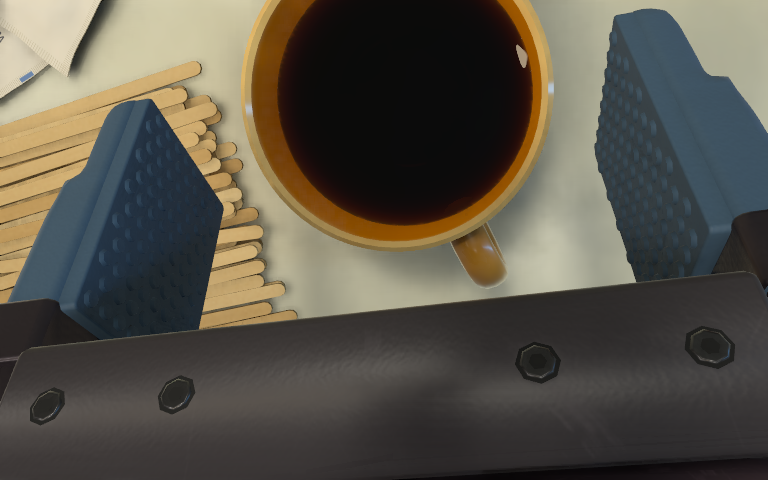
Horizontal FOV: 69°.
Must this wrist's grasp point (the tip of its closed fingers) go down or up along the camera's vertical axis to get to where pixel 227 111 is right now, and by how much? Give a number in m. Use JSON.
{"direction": "up", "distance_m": 0.026}

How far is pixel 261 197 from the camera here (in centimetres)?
23.4

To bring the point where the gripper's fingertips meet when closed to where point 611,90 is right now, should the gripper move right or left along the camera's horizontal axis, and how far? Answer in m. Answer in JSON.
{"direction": "right", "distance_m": 0.045}

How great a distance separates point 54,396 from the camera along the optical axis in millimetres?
72

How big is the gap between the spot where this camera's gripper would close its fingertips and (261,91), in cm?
5.6

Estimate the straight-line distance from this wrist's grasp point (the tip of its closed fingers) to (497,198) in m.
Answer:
0.043

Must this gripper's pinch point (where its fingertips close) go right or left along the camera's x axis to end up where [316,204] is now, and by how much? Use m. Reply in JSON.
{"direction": "left", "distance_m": 0.021}

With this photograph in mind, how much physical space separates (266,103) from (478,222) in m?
0.074

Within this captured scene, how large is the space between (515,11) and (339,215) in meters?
0.079

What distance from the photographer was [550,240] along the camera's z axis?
0.223 meters

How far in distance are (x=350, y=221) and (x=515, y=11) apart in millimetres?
78

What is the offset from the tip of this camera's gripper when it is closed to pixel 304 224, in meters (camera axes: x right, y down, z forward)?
(-0.034, 0.019, 0.106)

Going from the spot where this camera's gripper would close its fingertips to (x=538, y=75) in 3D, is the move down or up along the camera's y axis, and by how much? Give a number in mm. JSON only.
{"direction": "up", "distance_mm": 19}

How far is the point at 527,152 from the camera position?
15.5 centimetres

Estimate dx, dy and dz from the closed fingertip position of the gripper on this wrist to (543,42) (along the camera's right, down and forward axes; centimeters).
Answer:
(4.0, -2.4, 1.5)

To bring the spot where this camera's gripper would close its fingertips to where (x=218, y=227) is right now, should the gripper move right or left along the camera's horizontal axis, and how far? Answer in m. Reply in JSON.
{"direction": "left", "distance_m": 0.043}

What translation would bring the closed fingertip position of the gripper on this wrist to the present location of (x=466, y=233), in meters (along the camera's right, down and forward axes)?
(0.023, 0.024, 0.029)

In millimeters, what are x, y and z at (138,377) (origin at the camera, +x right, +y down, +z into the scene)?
(-31, 17, 71)

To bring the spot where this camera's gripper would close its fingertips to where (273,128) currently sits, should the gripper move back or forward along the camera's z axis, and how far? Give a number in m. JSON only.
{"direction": "forward", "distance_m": 0.048}

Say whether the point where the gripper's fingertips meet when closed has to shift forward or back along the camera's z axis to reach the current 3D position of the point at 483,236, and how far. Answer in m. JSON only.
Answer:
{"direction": "forward", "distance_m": 0.036}
